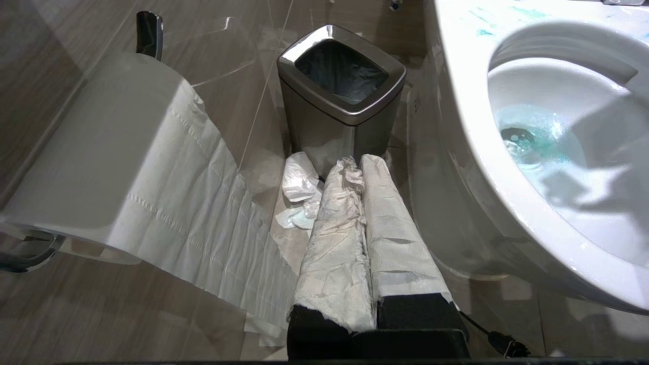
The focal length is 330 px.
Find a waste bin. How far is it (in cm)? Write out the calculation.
Location: (341, 76)
Endpoints: (285, 108), (402, 87)
Span in the image = √((402 − 285)² + (108 − 87)²) = 119 px
Real span ≈ 24.4 cm
Distance = focal length × real span / span in the image = 330 × 24.4 / 119 = 67.7 cm
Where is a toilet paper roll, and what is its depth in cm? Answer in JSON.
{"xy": [132, 186], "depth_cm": 15.6}
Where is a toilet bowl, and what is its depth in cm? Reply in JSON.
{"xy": [528, 99], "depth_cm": 59.4}
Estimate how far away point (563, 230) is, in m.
0.342
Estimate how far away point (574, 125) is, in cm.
56.9
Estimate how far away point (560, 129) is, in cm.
58.6
